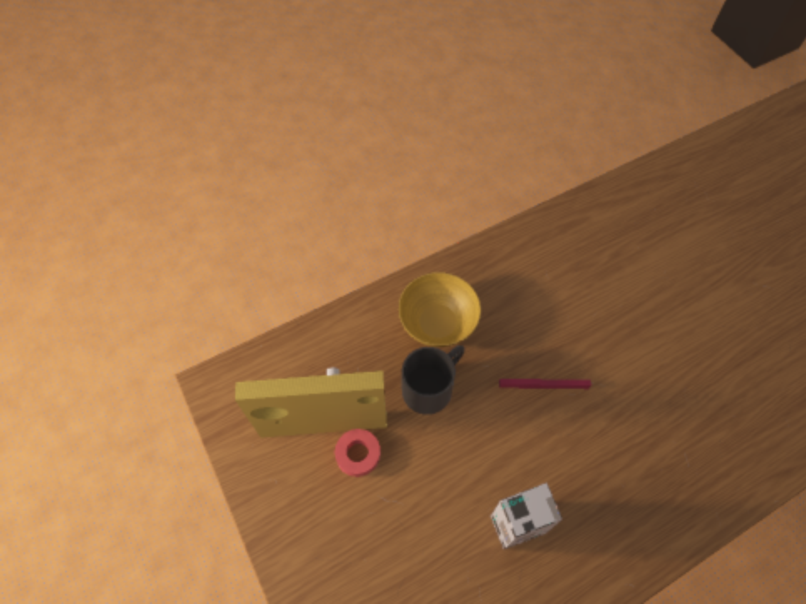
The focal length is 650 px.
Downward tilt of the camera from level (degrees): 62 degrees
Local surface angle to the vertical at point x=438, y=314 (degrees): 89 degrees
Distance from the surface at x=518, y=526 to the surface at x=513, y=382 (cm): 24.1 cm
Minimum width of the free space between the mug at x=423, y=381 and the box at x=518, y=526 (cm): 16.4 cm
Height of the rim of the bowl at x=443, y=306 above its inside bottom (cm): 4.4 cm
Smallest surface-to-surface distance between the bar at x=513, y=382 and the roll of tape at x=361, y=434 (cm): 20.1 cm
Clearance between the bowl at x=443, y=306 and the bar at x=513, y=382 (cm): 7.9 cm
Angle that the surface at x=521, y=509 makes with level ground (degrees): 0 degrees
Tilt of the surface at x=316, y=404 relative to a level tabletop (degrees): 90 degrees
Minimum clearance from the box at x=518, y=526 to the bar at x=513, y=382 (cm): 16.6 cm
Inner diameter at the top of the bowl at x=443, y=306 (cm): 12.3 cm
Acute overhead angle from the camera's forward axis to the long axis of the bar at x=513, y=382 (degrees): 88 degrees
